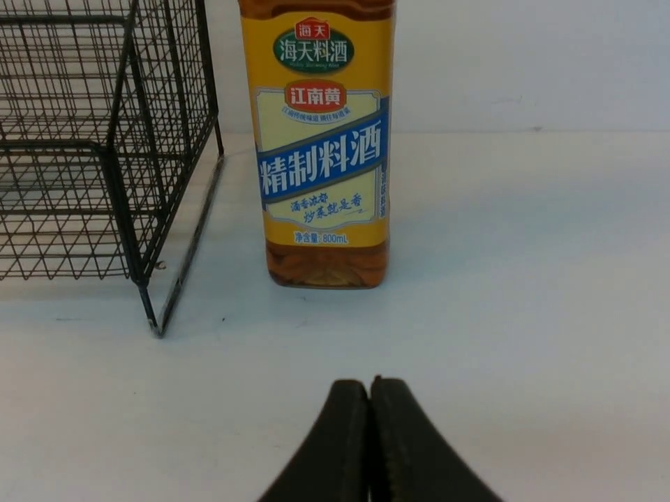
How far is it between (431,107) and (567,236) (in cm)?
19.0

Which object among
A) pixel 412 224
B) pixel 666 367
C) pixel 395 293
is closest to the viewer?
pixel 666 367

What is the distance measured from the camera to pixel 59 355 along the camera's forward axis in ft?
1.148

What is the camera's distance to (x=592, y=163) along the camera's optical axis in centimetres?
52.0

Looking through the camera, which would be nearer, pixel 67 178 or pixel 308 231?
pixel 308 231

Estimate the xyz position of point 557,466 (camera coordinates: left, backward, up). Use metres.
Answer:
(-0.101, -0.284, -0.098)

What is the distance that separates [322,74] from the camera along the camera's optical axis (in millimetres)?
312

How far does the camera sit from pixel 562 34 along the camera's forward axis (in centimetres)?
52.2

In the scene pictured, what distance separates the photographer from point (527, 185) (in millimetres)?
491

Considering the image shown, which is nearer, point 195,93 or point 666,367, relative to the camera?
point 666,367

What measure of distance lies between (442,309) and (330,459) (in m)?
0.297

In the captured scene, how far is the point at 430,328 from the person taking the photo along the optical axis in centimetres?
36.1

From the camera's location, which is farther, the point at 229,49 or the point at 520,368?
the point at 229,49

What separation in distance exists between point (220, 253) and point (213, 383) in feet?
0.387

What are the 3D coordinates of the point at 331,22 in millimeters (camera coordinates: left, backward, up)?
(2, -297, 106)

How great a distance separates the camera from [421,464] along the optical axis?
0.272ft

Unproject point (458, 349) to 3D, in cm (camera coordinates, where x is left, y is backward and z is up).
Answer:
(-6.8, -34.6, -5.4)

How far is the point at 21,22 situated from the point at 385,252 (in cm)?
32.9

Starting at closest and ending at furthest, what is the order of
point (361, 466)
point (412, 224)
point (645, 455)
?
point (361, 466) → point (645, 455) → point (412, 224)

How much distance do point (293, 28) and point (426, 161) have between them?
0.816ft

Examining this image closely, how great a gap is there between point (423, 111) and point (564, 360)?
29.7cm

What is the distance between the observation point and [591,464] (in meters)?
0.285

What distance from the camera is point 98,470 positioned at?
0.289 metres
